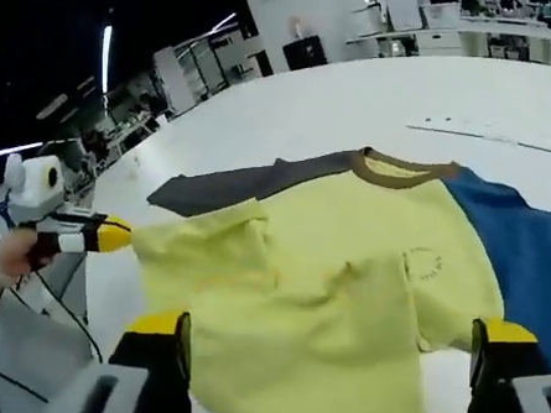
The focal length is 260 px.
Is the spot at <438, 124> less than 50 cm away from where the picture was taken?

Yes

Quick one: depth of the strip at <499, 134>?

25.1 cm

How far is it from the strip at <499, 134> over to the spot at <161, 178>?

72.1 cm

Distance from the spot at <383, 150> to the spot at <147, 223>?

42.6 cm

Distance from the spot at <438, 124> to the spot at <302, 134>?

24.7 cm

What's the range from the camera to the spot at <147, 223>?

45.5 cm

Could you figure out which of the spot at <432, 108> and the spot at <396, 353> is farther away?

The spot at <432, 108>

